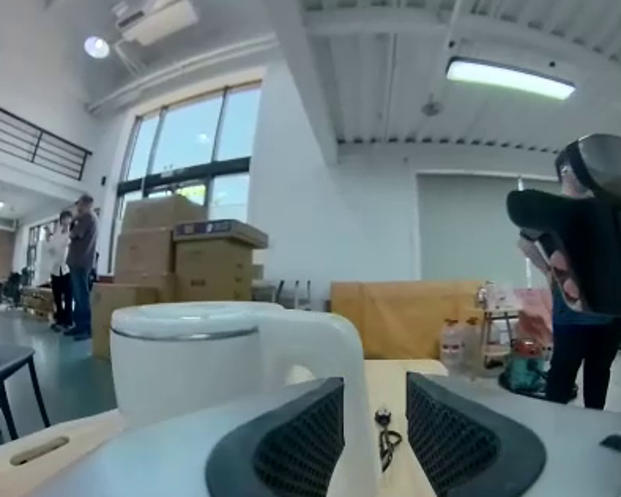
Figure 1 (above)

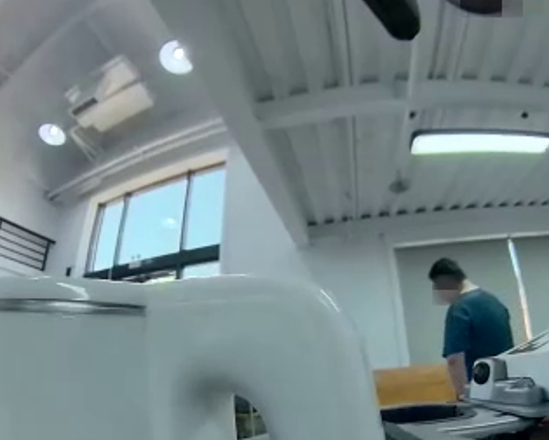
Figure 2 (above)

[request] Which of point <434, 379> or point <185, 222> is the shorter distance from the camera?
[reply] point <434, 379>
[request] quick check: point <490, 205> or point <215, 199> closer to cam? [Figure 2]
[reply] point <490, 205>
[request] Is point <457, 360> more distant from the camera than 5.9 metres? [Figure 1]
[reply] no
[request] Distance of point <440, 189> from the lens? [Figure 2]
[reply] 2.89 metres
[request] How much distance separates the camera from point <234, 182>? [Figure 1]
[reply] 3.84 metres
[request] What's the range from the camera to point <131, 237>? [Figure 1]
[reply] 2.19 metres
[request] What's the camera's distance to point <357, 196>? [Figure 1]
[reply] 3.24 metres
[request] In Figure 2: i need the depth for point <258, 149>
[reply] 2.10 metres
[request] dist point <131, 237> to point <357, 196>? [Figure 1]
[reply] 2.75 metres
